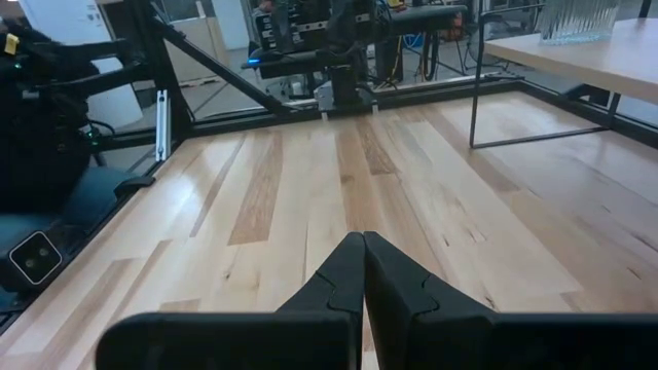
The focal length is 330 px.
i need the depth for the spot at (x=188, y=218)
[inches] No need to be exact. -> 17 inches
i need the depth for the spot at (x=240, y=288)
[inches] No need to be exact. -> 12 inches
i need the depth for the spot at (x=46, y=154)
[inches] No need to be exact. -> 26 inches
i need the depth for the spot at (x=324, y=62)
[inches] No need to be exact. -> 26 inches
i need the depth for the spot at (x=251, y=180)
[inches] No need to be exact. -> 20 inches
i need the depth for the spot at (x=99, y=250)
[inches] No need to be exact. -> 15 inches
